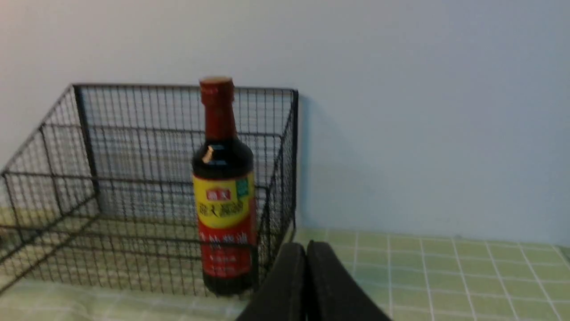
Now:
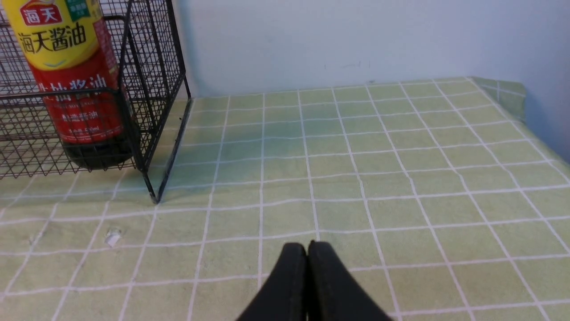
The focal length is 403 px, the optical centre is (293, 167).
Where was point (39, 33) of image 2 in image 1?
[213, 205]
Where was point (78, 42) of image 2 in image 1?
[237, 212]
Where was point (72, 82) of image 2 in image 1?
[225, 237]
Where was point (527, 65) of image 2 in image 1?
out of view
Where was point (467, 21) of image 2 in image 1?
[554, 198]
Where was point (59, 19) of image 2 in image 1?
[229, 198]
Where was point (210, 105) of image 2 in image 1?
[310, 237]
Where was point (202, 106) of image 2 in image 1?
[303, 237]
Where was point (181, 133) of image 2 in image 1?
hidden
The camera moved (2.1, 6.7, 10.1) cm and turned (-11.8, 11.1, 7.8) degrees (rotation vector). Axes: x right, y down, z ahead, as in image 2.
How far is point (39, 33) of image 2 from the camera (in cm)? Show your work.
Match in image 1: (213, 205)
Lens distortion: small
With the camera's turn undone = (213, 205) rotated by (11.8, -11.1, -7.8) degrees = (128, 138)
Shift in y = 138 - 33 = 105 px
Pixels from centre = 138 - 167 = -29 px
Depth = (focal length · move down - pixels from centre · move ahead) / shift = (403 · 6.7 - (-29) · 10.1) / 105 = (2700.1 - (-292.9)) / 105 = 2993 / 105 = 28.5 cm
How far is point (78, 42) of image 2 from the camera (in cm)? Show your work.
Match in image 1: (237, 212)
Lens distortion: small
With the camera's turn undone = (237, 212) rotated by (11.8, -11.1, -7.8) degrees = (156, 142)
Shift in y = 142 - 42 = 100 px
Pixels from centre = 142 - 167 = -25 px
Depth = (focal length · move down - pixels from centre · move ahead) / shift = (403 · 6.7 - (-25) · 10.1) / 100 = (2700.1 - (-252.5)) / 100 = 2952.6 / 100 = 29.5 cm
